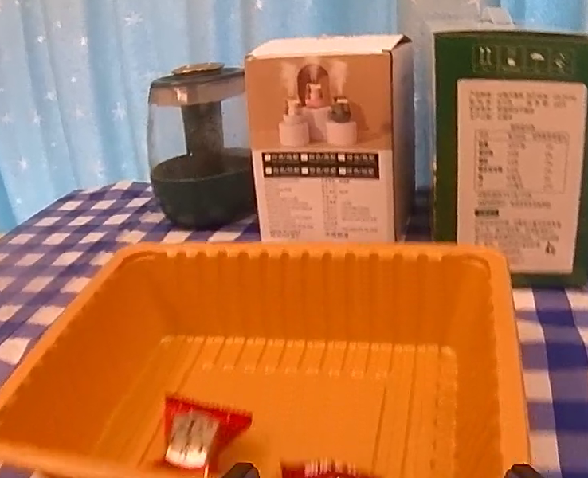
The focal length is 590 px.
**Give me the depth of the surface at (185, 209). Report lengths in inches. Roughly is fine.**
25 inches or so.

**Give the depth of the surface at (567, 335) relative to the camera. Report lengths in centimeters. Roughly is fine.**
About 38 centimeters.

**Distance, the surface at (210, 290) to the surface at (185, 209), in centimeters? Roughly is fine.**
It comes to 23 centimeters.

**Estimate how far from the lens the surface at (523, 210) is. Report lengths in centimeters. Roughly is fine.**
It's about 43 centimeters away.

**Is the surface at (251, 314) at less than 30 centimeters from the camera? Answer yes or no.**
No

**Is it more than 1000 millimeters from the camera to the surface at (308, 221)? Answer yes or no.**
No

